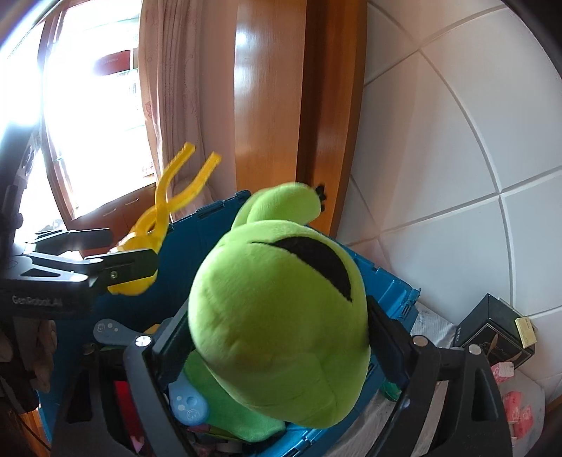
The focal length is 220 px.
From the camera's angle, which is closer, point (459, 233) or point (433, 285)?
point (459, 233)

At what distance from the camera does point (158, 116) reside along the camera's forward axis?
80.8cm

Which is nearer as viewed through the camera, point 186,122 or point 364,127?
point 364,127

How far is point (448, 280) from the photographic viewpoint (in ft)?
1.707

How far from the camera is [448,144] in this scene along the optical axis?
1.259 ft

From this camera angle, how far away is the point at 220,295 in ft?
0.257

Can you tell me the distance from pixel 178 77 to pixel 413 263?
1.389 metres

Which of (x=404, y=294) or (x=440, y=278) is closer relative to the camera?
(x=404, y=294)

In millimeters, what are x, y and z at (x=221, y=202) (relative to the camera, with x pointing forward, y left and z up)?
(423, 120, 71)

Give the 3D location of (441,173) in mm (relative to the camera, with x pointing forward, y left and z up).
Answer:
(433, -422, 169)

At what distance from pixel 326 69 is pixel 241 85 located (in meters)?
0.298

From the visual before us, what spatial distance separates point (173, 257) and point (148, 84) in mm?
956

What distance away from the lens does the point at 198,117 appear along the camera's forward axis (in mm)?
1088

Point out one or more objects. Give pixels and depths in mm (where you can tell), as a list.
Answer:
- crate (218, 225): 430 mm
- black box (492, 334)
- green plush toy (278, 309): 75 mm

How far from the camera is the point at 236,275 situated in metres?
0.080

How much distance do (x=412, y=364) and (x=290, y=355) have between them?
49 millimetres

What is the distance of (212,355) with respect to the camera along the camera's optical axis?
74mm

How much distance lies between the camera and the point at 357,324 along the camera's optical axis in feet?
0.282
